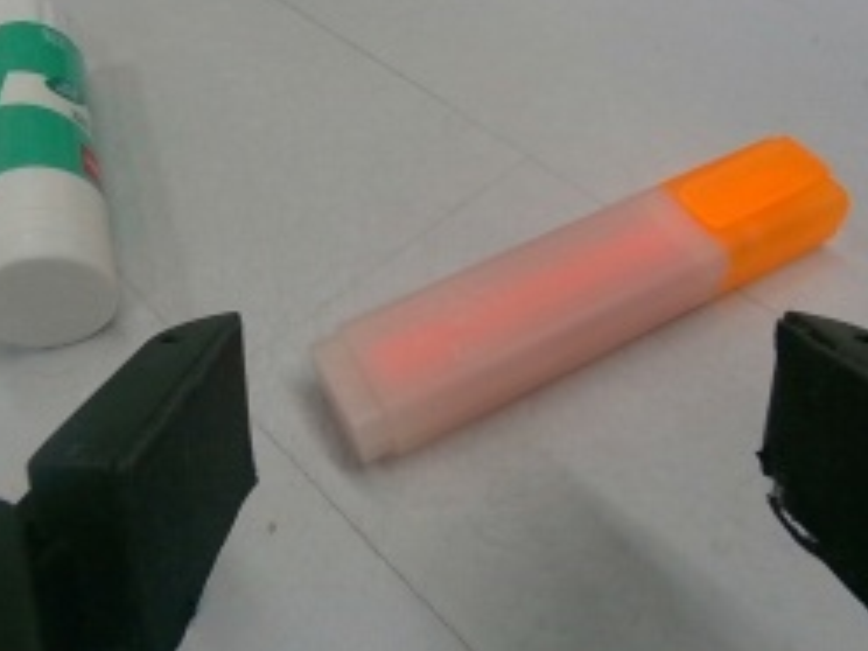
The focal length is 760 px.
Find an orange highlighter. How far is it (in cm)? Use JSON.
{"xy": [575, 295], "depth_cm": 14.4}
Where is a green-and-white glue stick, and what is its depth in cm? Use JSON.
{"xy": [36, 162], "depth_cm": 15.1}
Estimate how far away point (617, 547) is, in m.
0.130
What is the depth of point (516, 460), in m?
0.140
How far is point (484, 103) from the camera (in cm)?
20.2
